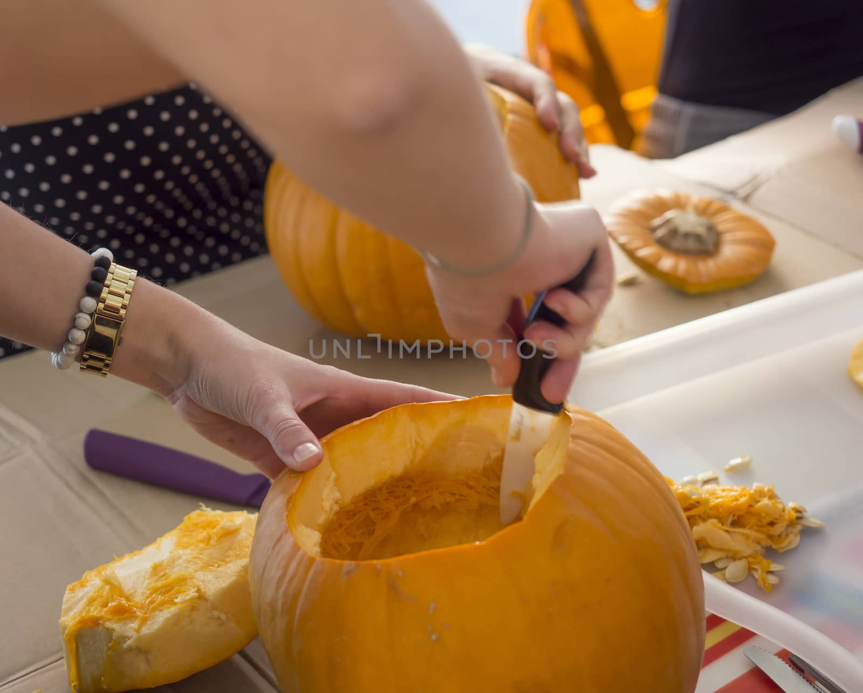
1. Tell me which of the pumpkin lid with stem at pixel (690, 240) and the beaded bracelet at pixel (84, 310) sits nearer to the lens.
the beaded bracelet
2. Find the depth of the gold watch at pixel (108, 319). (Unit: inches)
26.9 in
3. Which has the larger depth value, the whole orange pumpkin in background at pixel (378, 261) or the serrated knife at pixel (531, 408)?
the whole orange pumpkin in background
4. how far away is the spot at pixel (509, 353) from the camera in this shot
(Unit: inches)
23.0 in
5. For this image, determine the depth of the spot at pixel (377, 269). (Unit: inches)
35.7 in
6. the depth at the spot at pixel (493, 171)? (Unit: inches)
18.5 in
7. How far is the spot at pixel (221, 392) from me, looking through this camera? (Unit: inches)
27.4 in
